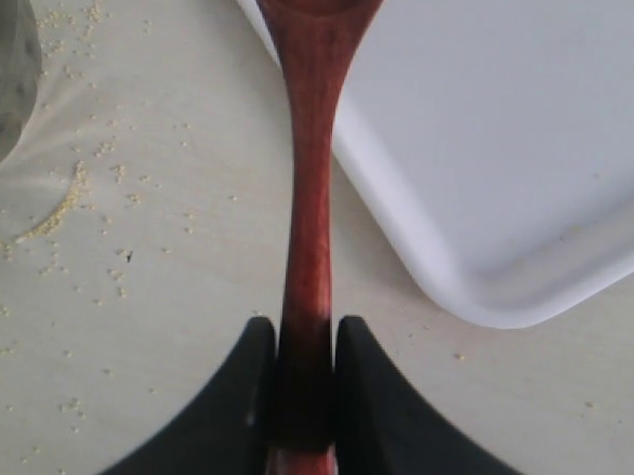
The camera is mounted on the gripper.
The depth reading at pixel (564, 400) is 0.19 meters.
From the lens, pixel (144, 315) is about 0.21 meters away.
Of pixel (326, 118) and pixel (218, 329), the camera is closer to pixel (326, 118).
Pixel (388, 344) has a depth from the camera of 0.20 meters.
